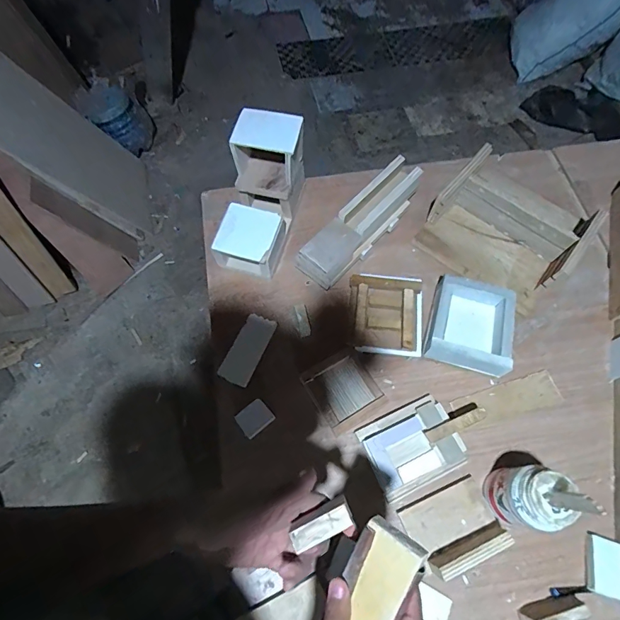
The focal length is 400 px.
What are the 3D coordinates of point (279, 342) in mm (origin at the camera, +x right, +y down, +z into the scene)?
(-54, 56, 699)

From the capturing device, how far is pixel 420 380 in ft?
2.256

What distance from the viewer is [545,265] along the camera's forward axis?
0.781 m

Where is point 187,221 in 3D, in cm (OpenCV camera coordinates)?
(-50.4, -36.2, 163.9)

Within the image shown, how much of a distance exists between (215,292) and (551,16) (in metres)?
2.269

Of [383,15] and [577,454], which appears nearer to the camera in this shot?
[577,454]

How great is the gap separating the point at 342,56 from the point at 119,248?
1.550m

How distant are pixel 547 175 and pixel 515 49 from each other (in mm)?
1642

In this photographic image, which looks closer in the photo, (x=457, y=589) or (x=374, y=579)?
(x=374, y=579)

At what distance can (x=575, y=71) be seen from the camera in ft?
6.719

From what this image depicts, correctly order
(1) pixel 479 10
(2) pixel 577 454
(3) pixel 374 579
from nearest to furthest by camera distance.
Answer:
(3) pixel 374 579
(2) pixel 577 454
(1) pixel 479 10

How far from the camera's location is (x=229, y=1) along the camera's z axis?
7.169 feet

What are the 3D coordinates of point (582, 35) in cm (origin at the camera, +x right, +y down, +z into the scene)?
(130.0, -130.7, 190.2)

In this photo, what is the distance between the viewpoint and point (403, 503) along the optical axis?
0.601m

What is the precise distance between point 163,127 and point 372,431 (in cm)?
180.4

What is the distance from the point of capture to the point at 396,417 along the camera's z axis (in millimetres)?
638

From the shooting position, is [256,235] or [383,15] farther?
[383,15]

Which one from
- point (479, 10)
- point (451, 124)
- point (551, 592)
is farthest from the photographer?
point (479, 10)

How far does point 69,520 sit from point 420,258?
667 mm

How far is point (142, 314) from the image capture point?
1475 millimetres

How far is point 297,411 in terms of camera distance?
651 mm

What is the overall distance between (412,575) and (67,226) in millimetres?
1433

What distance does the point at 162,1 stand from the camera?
4.727ft
